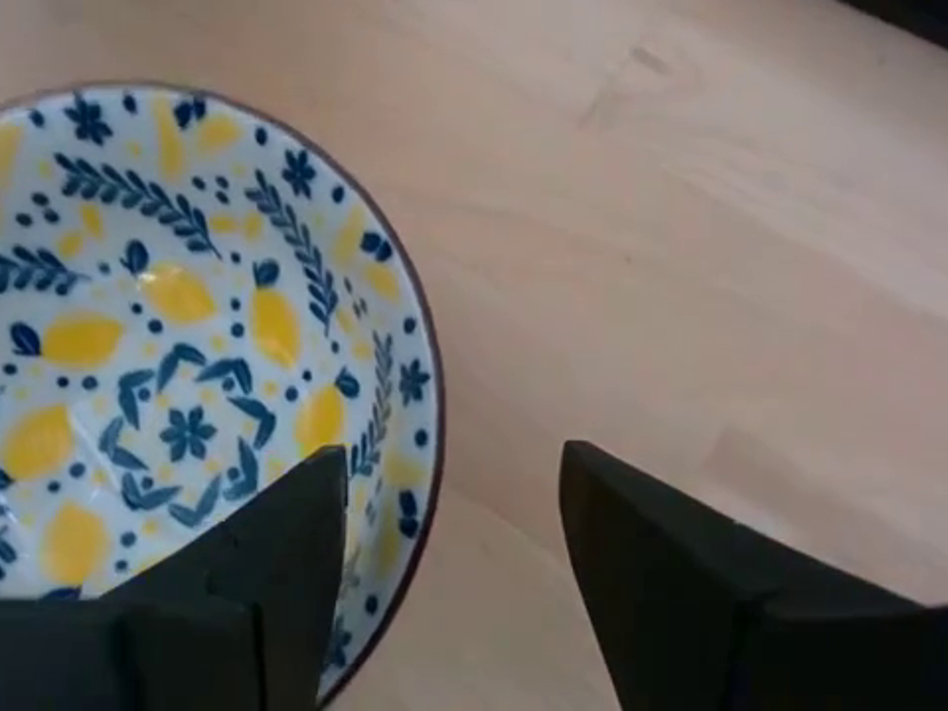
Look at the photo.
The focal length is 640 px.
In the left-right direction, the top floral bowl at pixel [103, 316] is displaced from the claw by 8 cm to the left.
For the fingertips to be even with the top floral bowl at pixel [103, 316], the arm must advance 5 cm.
